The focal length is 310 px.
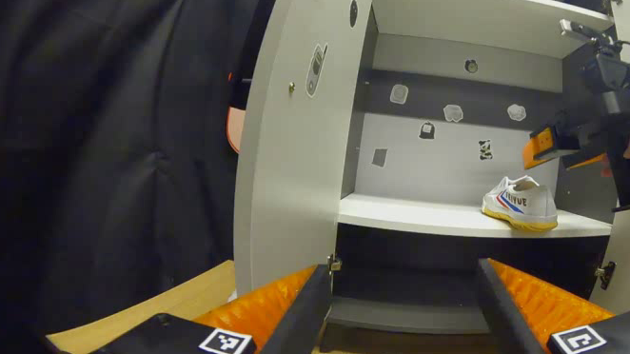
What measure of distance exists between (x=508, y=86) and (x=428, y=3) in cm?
29.9

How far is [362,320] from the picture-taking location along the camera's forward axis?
432 mm

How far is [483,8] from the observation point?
41.2 centimetres

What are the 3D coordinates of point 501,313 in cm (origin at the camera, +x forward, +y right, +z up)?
(9.5, 6.7, -6.7)

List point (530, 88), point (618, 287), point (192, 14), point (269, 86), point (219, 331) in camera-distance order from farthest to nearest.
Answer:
point (192, 14), point (530, 88), point (618, 287), point (269, 86), point (219, 331)

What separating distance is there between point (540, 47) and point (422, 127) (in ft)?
1.187

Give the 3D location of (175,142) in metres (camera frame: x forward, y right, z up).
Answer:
(0.900, -0.453, 0.103)

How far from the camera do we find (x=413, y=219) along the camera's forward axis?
0.419 meters

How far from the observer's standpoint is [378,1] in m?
0.486

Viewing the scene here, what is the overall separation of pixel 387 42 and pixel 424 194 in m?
0.414

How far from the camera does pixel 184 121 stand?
899 mm

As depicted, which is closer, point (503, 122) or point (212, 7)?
point (503, 122)

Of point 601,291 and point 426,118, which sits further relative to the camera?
point 426,118

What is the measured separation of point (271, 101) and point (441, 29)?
558 mm

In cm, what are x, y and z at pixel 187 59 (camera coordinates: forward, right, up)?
(86.2, -44.1, 39.5)

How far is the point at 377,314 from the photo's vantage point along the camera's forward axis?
0.450 meters

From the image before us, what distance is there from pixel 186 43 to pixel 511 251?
1.148m

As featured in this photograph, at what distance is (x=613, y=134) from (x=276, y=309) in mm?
310

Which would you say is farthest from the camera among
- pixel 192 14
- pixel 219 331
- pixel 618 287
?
pixel 192 14

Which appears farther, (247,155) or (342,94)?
(342,94)

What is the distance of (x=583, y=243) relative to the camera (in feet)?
1.302

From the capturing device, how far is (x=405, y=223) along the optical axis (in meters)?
0.395

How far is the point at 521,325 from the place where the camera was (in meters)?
0.078
